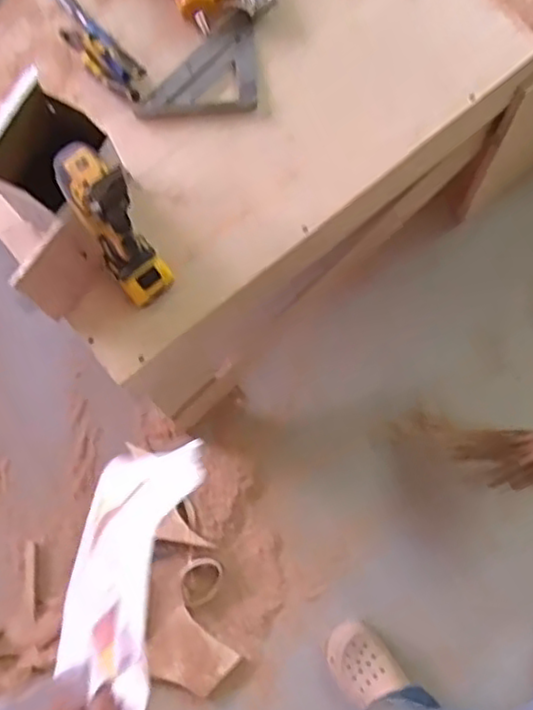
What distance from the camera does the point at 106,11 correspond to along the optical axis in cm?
105.5

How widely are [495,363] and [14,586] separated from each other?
1066 millimetres

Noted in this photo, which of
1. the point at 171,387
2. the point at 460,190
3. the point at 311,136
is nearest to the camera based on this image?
the point at 311,136

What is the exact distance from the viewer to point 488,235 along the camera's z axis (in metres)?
1.393

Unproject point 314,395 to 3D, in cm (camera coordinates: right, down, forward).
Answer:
(9.7, 8.2, 140.0)

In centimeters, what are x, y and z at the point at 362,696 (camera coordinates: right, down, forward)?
(17.3, 61.8, 121.5)

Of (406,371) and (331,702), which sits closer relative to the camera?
(331,702)

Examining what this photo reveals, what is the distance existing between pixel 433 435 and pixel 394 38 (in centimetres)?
72.0

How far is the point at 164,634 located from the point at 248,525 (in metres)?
0.260

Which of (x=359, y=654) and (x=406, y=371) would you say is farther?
(x=406, y=371)

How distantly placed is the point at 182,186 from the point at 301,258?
0.504 meters

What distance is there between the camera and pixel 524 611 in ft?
4.155

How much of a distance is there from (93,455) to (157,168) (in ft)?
2.114

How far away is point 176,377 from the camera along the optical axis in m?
1.227

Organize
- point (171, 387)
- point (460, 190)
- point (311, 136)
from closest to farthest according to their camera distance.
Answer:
1. point (311, 136)
2. point (171, 387)
3. point (460, 190)

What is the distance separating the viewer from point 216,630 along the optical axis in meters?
1.294

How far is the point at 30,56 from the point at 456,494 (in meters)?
1.059

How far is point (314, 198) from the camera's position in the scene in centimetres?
97.0

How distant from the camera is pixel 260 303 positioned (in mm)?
1463

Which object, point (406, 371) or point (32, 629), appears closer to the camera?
point (32, 629)

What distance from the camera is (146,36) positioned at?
1.033m

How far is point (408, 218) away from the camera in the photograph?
54.88 inches

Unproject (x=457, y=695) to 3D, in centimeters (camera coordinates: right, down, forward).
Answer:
(35.3, 63.0, 124.1)
